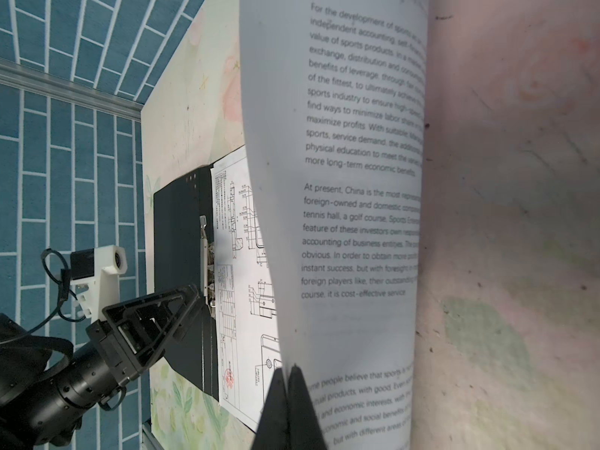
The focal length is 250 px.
> Report the point-to-point distance between the spot at (313, 43) and the spot at (115, 192). In m, please. A rough figure will do.
0.66
> Distance from camera: which is greater, the spot at (476, 386) or the spot at (44, 380)?
spot at (44, 380)
> Is the spot at (147, 380) nearer to the camera than the spot at (313, 43), or the other way round?
spot at (313, 43)
> Estimate how far from the lens the spot at (540, 233) is. In m, please. A rough figure will do.
0.13
> The spot at (476, 386) to the spot at (147, 380), how far? In m, please. A rough figure will do.
0.68
> Need depth of the spot at (115, 192) from the camera. In m, please. A rough figure will do.
0.59
> Now find how far the spot at (44, 380) is from the spot at (344, 100). In m, please. A rough figure will do.
0.34
> Need depth of the spot at (344, 100) from the camera. In m, please. A rough figure will do.
0.12
